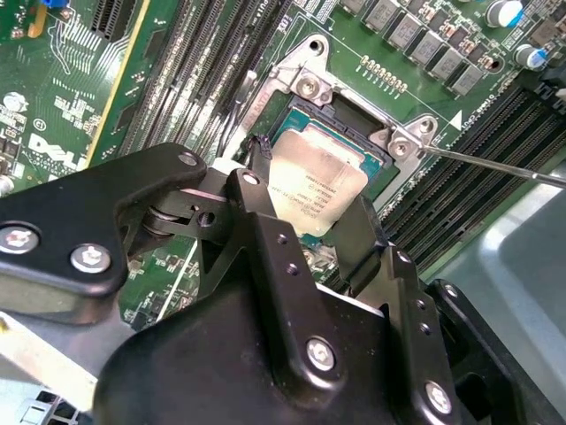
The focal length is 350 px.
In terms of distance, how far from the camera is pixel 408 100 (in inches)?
5.57

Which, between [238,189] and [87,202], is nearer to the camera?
[87,202]

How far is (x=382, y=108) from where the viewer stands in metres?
0.143

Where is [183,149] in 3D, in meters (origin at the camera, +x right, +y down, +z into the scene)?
(-0.032, -0.019, 0.113)

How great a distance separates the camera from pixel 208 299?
0.241 ft

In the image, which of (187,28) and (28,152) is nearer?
(187,28)

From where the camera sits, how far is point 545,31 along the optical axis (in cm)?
12.6

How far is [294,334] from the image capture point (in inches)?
2.53

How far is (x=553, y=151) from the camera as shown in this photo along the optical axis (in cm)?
14.9

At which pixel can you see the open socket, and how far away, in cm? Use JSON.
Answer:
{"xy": [310, 85], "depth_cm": 13.4}

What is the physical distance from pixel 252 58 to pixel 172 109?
0.038 metres

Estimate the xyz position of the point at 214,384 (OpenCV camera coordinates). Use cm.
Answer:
(-1.1, 2.9, 5.7)

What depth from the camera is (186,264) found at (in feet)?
0.624

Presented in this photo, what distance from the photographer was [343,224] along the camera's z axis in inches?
6.20

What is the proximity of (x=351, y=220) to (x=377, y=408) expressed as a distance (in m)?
0.091

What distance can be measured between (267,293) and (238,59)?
0.096 meters

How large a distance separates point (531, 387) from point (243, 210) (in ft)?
0.294

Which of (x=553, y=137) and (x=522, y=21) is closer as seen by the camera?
(x=522, y=21)
